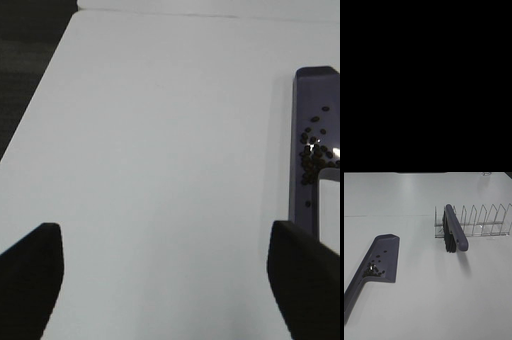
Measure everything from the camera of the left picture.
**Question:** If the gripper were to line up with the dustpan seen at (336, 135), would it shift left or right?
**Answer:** Right

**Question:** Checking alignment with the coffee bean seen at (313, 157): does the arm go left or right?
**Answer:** Right

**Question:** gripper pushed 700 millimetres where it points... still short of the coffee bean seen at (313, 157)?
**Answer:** No

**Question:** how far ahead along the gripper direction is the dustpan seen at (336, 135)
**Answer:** 350 millimetres

